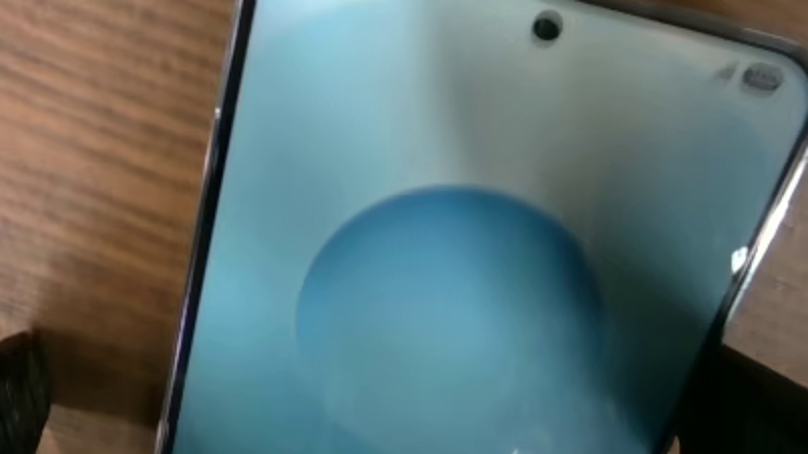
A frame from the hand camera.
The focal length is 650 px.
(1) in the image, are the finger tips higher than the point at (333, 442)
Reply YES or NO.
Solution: YES.
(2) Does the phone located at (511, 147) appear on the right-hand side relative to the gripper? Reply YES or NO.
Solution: YES.
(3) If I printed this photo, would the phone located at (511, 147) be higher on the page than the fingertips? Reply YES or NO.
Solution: YES.
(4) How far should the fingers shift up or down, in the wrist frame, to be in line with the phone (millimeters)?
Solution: Up 36 mm.
